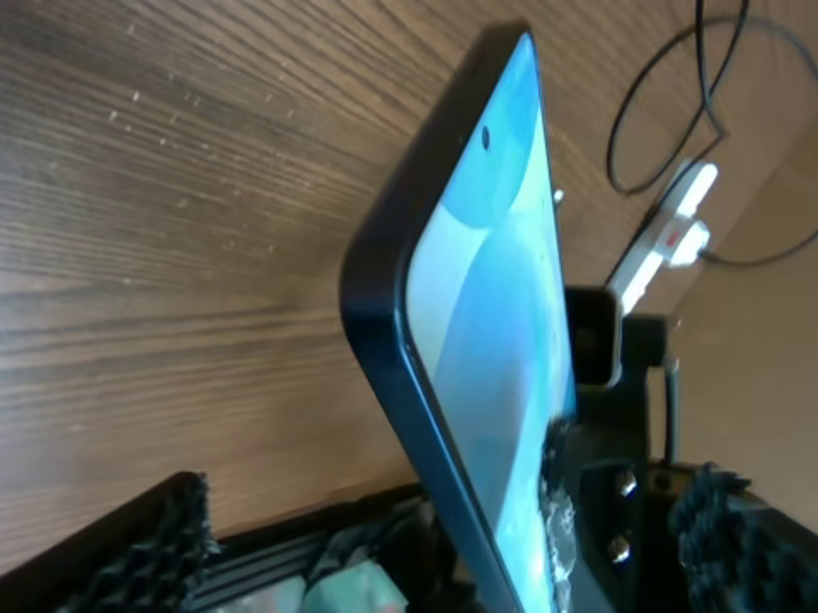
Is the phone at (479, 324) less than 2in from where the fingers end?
Yep

